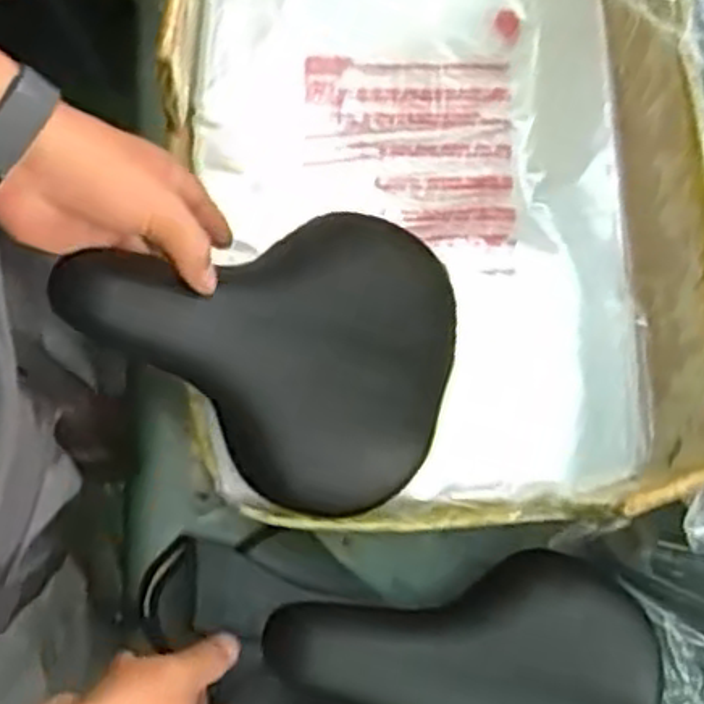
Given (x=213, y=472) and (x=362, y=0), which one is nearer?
(x=213, y=472)

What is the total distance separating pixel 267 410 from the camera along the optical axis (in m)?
0.596

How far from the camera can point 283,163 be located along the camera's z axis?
72.9 centimetres

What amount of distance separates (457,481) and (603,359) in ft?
0.425

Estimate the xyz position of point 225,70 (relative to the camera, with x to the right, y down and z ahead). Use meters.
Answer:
(-0.093, -0.206, 0.717)

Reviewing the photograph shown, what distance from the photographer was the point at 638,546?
673mm

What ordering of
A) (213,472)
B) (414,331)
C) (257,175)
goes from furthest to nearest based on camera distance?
(257,175), (213,472), (414,331)

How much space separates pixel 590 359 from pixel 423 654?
22.5 cm

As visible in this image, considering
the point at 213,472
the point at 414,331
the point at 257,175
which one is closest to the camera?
the point at 414,331

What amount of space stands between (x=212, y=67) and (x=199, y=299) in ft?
0.760

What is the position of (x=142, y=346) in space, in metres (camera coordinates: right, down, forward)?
(-0.119, -0.004, 0.568)

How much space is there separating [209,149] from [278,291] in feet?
0.612

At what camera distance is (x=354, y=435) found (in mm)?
607

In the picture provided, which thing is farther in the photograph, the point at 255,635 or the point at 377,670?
the point at 255,635

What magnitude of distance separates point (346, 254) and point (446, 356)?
0.086 meters

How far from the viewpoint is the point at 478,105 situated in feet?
2.399

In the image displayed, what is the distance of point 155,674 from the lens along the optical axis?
57.1 centimetres

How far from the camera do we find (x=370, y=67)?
735 millimetres

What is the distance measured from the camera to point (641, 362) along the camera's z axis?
65.5 cm

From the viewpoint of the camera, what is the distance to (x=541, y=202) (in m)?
0.719

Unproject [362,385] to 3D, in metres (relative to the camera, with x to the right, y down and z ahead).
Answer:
(0.006, 0.020, 0.600)

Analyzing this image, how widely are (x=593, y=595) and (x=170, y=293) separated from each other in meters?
0.337
